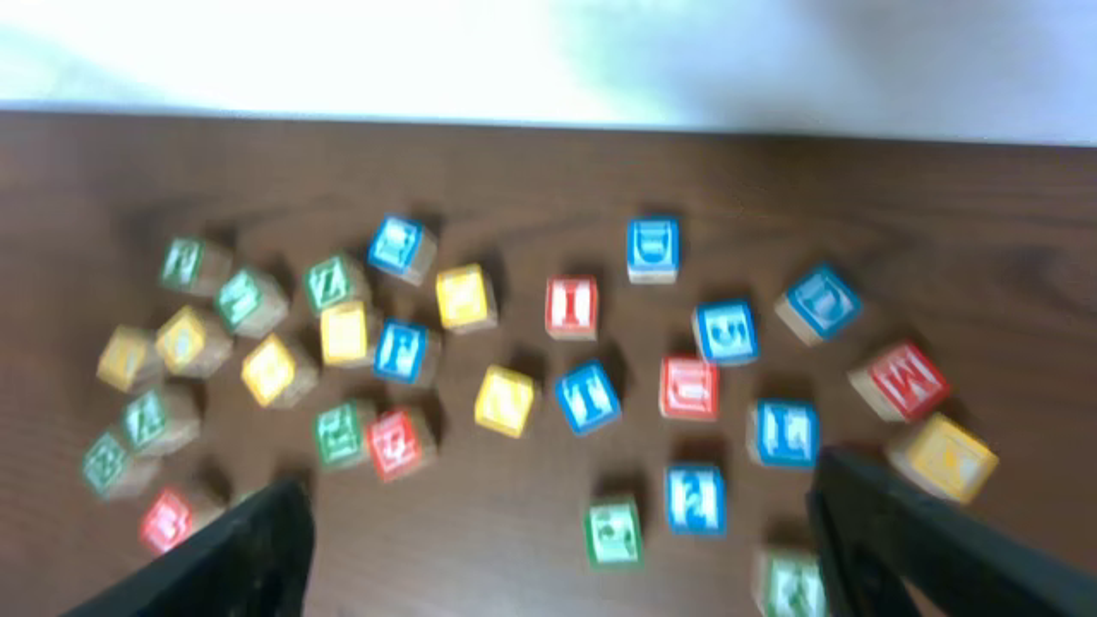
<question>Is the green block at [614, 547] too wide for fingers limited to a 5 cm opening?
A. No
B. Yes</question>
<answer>A</answer>
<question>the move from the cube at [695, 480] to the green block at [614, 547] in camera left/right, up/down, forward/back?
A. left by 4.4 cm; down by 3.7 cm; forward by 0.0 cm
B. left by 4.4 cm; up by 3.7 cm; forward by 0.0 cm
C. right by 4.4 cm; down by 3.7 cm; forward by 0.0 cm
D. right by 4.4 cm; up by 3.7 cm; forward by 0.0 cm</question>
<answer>A</answer>
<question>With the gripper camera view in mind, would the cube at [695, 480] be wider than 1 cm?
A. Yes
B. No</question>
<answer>A</answer>
